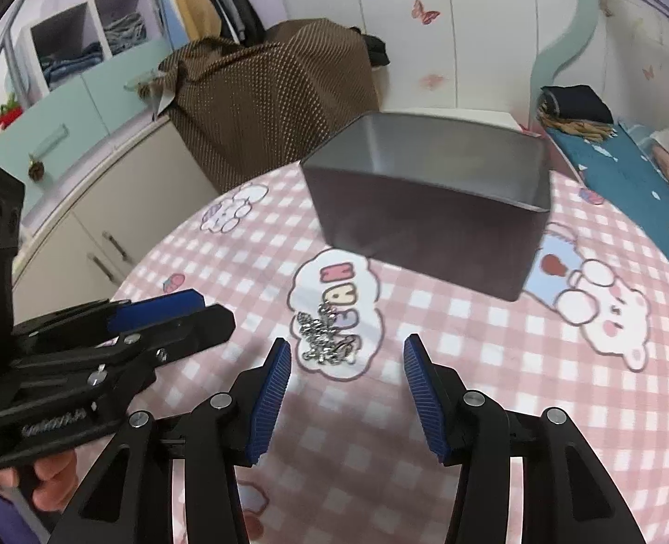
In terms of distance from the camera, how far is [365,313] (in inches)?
6.66

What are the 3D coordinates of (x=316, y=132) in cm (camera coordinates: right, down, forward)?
(-4.8, -34.9, 66.5)

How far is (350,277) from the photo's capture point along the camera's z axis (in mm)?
190

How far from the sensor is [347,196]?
16.4cm

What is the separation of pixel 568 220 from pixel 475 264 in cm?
12.2

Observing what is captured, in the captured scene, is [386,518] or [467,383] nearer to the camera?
[386,518]

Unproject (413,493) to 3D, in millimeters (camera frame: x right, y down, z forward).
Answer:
(35, 100, 98)

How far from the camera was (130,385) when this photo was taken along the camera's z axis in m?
0.074

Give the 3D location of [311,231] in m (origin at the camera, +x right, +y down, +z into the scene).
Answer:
(-0.019, -0.033, 0.231)

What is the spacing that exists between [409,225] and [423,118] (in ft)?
0.325

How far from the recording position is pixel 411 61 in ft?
3.426

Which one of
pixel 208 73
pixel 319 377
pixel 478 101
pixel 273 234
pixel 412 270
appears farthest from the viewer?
pixel 478 101

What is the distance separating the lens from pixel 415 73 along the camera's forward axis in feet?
3.563

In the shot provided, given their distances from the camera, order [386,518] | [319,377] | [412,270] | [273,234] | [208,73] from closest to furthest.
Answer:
[386,518]
[319,377]
[412,270]
[273,234]
[208,73]

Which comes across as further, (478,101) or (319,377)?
(478,101)

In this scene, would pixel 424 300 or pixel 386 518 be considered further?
pixel 424 300

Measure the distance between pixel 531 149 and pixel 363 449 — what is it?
8.33 inches

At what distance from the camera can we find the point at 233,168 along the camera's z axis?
2.891 feet

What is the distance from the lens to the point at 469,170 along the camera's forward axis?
0.621ft

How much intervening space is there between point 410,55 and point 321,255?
1.324 m

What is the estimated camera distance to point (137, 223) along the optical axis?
2.176 ft

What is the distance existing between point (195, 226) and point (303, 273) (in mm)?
162

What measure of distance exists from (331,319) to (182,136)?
2.981ft
